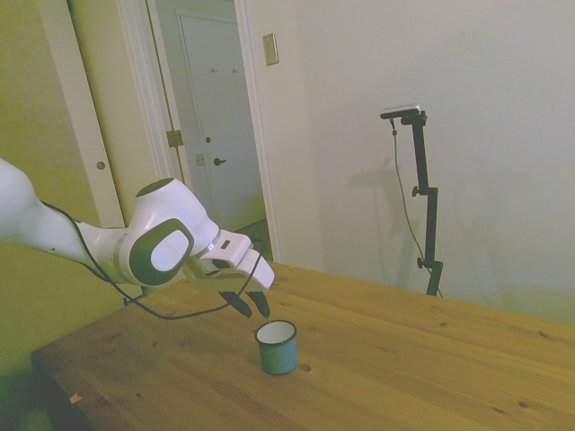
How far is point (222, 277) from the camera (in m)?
0.681
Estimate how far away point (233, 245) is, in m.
0.626
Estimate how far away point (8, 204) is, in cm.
39.9
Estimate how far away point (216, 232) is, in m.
0.639
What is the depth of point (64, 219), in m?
0.547
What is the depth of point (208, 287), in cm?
73.2
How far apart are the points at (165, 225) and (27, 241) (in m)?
0.181
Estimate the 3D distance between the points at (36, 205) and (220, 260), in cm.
27.5
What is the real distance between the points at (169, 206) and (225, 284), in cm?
20.4
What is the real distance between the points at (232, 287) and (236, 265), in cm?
10.1
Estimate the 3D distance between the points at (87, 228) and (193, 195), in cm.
17.5
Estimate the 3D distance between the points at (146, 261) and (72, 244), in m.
0.133
